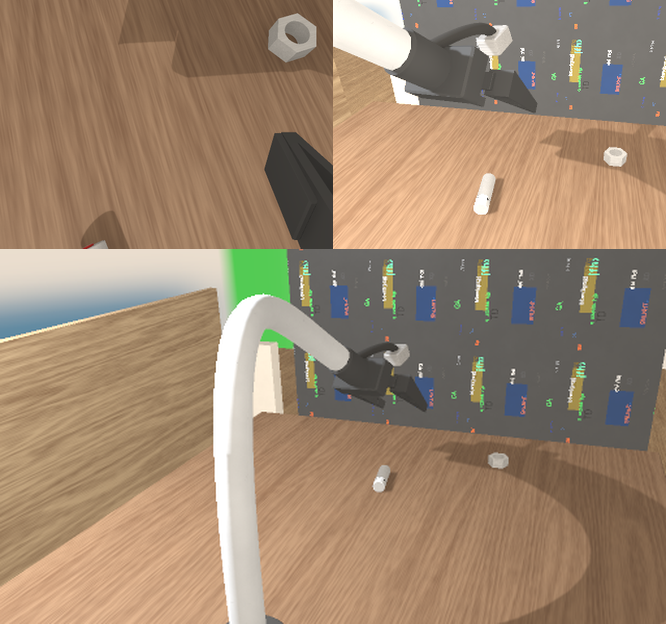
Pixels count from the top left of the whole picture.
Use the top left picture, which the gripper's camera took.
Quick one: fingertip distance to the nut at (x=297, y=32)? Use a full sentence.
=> The distance from the fingertips to the nut at (x=297, y=32) is 22.8 cm.
